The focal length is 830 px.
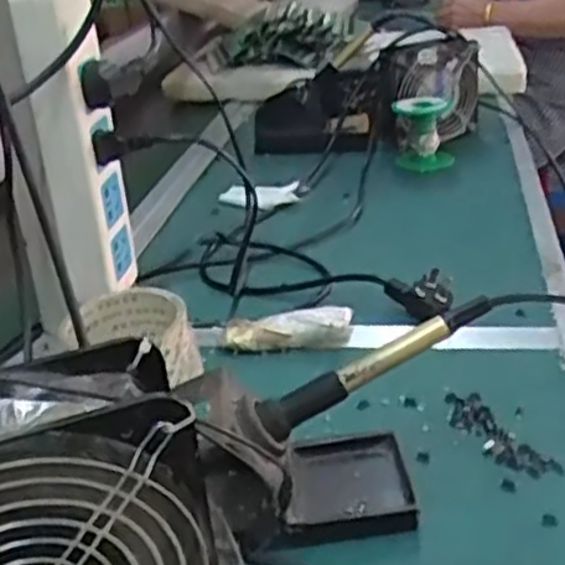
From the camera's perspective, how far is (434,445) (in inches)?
19.67

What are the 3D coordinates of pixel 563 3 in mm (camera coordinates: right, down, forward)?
(527, -525, 1532)

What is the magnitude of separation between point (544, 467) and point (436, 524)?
0.258 feet

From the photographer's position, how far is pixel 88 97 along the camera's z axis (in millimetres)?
558

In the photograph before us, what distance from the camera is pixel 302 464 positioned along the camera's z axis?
484 mm

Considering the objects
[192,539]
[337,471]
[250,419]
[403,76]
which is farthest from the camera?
[403,76]

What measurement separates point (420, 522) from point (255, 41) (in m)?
1.102

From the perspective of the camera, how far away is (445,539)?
1.395 feet

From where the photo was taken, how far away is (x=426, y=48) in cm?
103.9

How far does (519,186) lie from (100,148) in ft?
1.578

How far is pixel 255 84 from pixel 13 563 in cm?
109.5

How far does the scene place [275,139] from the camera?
1.058 metres

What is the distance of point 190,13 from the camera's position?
174.8 centimetres

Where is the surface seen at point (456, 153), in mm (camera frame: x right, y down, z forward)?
(210, -156, 995)

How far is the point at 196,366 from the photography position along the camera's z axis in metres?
0.574

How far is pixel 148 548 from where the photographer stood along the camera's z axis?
327mm

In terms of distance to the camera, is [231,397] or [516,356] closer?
[231,397]

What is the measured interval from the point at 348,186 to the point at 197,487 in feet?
2.068

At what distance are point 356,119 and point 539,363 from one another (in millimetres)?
581

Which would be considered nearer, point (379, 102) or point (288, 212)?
point (288, 212)

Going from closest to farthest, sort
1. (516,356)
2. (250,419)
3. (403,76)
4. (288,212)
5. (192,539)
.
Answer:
(192,539) < (250,419) < (516,356) < (288,212) < (403,76)

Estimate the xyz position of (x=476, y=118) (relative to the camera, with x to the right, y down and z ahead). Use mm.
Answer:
(262, -222, 1112)

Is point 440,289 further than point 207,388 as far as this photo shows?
Yes
